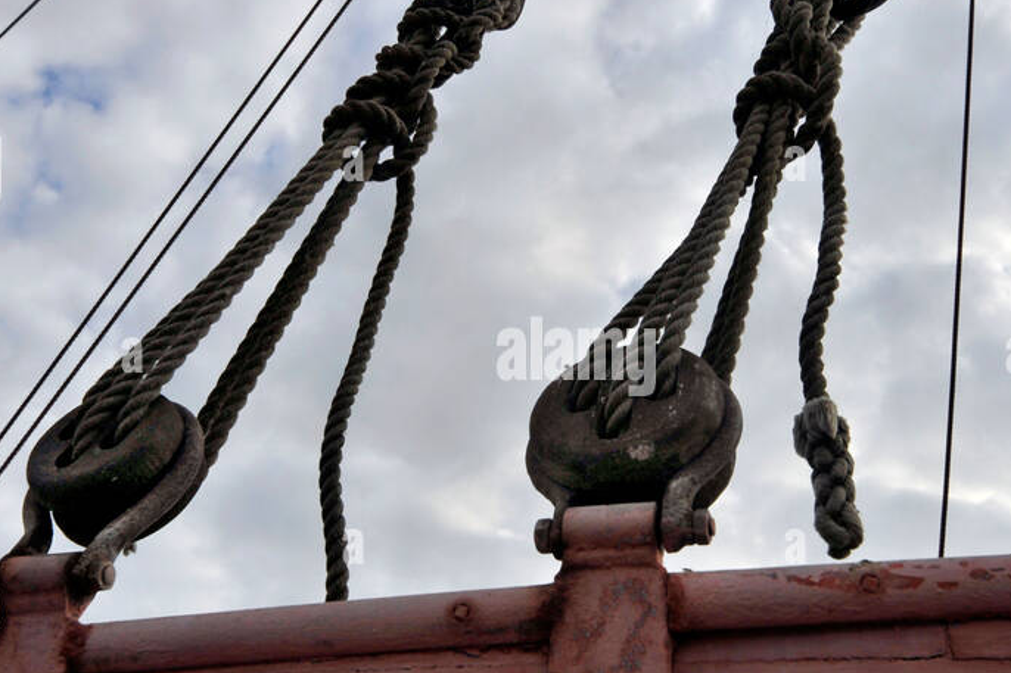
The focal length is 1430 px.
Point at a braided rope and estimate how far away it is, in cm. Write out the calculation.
Location: (348, 396)
Edges: (326, 598), (406, 170)
Apparent size = sqrt((406 - 326)^2 + (598 - 170)^2) = 435 px
Actual size ≈ 35.7 cm
Distance from the camera = focal length * actual size / apparent size = 1430 * 35.7 / 435 = 117.4 cm
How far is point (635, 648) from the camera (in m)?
0.76
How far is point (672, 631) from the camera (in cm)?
76.7
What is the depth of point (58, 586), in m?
0.86
